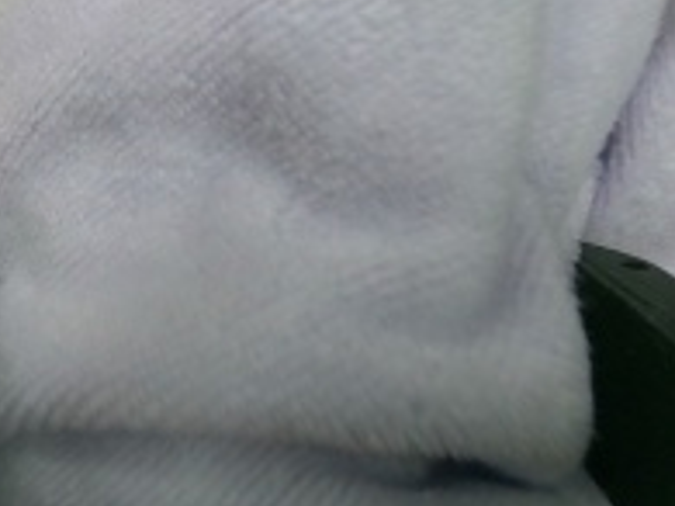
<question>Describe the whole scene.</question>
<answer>Soft, fuzzy fabric in a pale grey or lavender shade fills most of the view, with folds and shadows across it. A dark, nearly black object shows at the lower right, partly hidden by the fabric. The image is quite blurry.</answer>
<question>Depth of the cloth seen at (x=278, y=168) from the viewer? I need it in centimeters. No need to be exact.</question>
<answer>8 cm.</answer>
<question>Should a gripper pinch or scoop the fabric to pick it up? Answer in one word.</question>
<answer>Pinch</answer>
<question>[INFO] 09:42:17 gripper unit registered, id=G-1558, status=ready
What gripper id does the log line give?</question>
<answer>The gripper id is G-1558.</answer>
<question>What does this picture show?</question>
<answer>It is a blurry close-up of soft, pale grey fabric with a dark object at the right edge.</answer>
